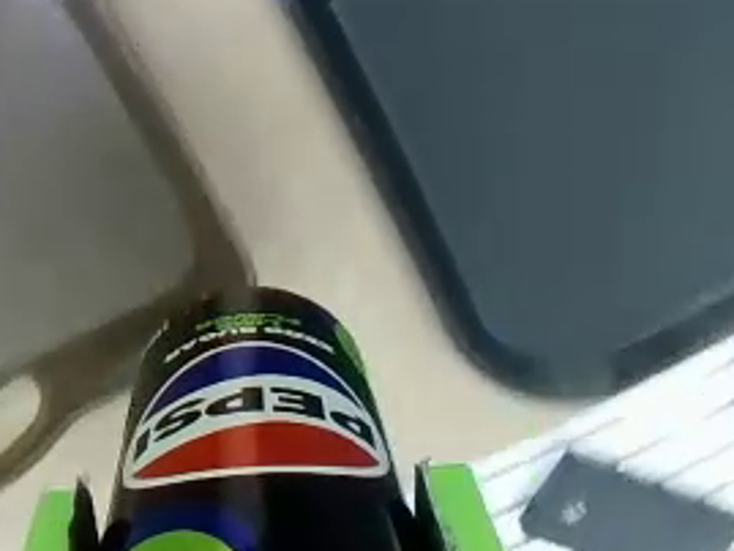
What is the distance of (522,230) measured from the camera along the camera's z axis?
14.45 inches

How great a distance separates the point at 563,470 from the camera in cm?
53.7

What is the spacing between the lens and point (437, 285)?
0.365 metres

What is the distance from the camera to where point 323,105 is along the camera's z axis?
13.16 inches

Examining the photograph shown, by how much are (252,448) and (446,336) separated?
24.4cm

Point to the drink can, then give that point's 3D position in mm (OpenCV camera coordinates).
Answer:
[263, 522], at (-12, 31, 123)

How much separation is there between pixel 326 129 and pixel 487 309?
94 millimetres

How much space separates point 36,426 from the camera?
0.366 meters

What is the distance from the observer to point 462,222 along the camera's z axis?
359 millimetres

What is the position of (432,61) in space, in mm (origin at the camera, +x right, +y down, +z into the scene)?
(24, -73, 334)

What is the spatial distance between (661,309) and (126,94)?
0.229 m

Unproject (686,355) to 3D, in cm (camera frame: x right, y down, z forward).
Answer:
(13.2, 3.3, 39.5)

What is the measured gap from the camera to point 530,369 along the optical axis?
390 millimetres

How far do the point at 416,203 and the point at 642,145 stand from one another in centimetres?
9.3

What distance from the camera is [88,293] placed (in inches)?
13.82
